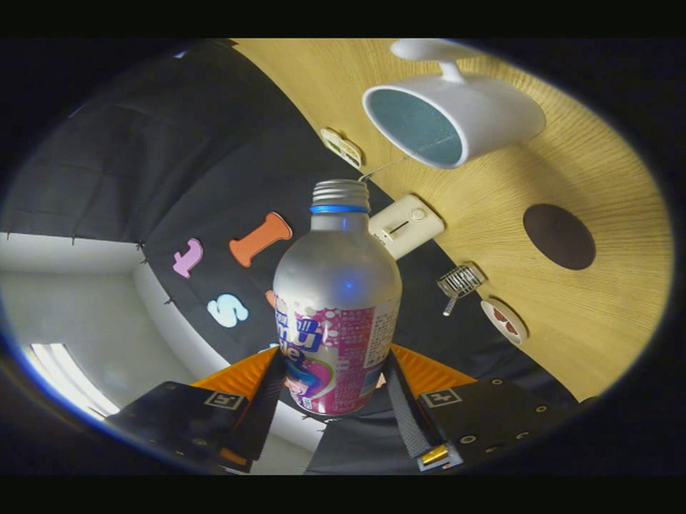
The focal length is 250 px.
So which is further, the spot at pixel (454, 358) or the spot at pixel (384, 288)?
Answer:
the spot at pixel (454, 358)
Is the spot at pixel (301, 226) more than 200 cm from where the picture was taken?
Answer:
no
The spot at pixel (476, 263) — depth? No need to be exact.
Answer:
45 cm
please estimate depth for the spot at pixel (355, 133)
No need to be exact.
Answer:
40 cm
Give the depth of the spot at pixel (478, 171) relative to the camera. No need to be exact.
Answer:
20 cm
Say the depth of the spot at pixel (379, 143). No need to be exact.
Answer:
37 cm
